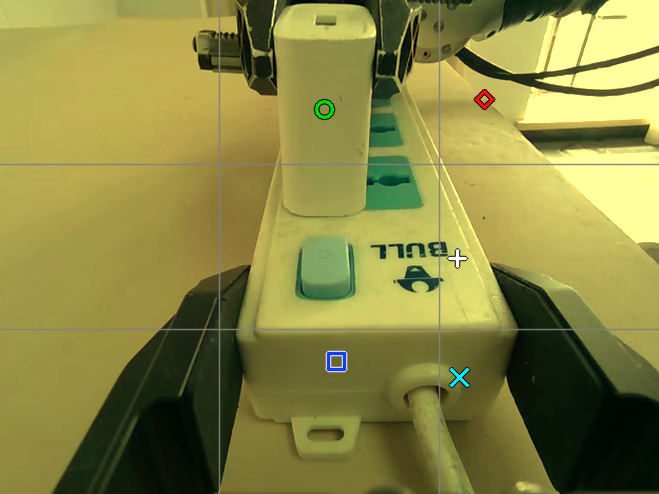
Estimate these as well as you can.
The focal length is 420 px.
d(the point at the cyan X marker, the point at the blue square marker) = 3 centimetres.
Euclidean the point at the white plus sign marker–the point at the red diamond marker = 24 centimetres.
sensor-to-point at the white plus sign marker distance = 10 centimetres.
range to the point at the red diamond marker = 29 centimetres.
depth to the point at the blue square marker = 9 centimetres.
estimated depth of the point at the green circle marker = 9 centimetres.
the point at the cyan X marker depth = 9 centimetres.
